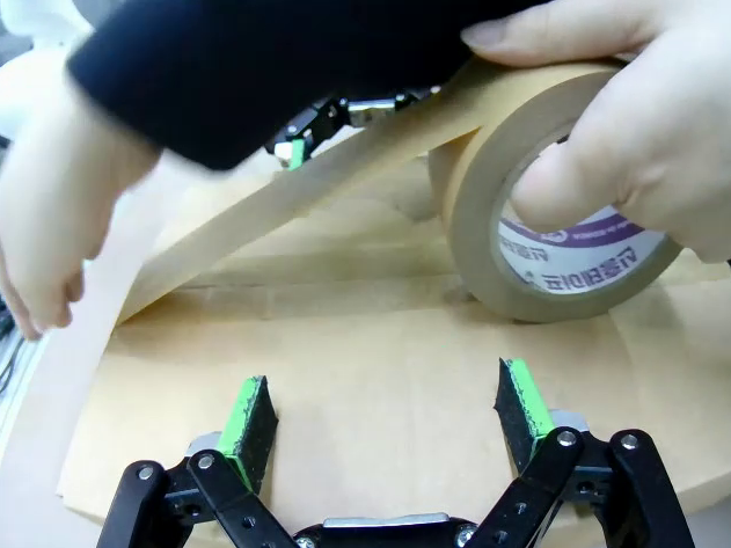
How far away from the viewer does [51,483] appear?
22.7cm

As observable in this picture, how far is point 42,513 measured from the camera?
20.8cm

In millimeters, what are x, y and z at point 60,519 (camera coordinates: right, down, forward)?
(-217, 173, 206)

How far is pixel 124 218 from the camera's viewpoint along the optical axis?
0.49m

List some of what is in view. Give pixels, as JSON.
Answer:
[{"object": "tape roll", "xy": [553, 245]}]

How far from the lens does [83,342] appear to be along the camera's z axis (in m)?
0.33

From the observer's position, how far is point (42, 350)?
0.33 metres

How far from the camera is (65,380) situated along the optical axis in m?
0.30

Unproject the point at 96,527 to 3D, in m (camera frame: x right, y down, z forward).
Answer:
(-0.180, 0.168, 0.204)

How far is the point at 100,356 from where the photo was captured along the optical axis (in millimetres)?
319

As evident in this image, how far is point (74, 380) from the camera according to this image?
30.1 cm
